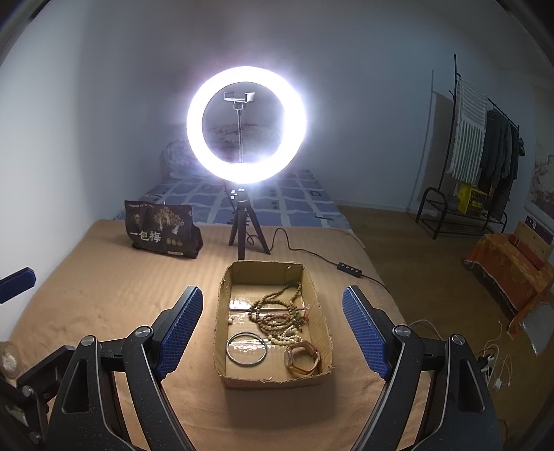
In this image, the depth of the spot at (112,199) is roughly 72.2 centimeters.
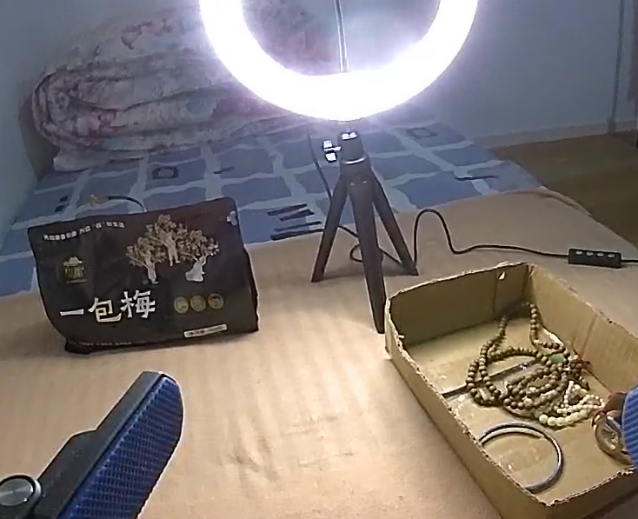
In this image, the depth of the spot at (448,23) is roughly 46.1 centimeters.
